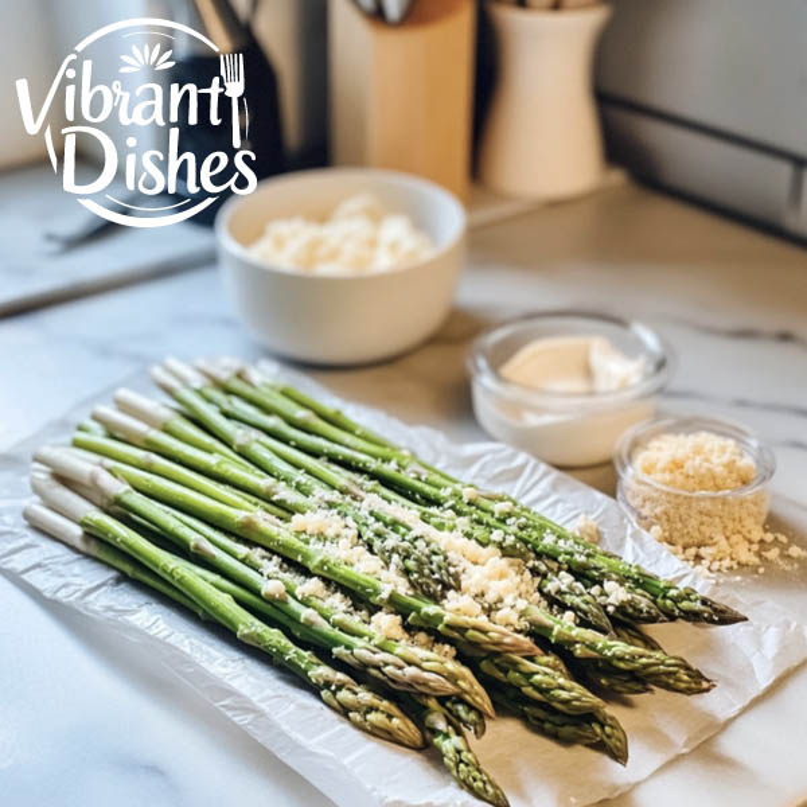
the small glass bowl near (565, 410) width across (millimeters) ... 88
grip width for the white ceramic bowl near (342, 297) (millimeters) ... 116
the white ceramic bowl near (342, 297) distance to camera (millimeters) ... 929
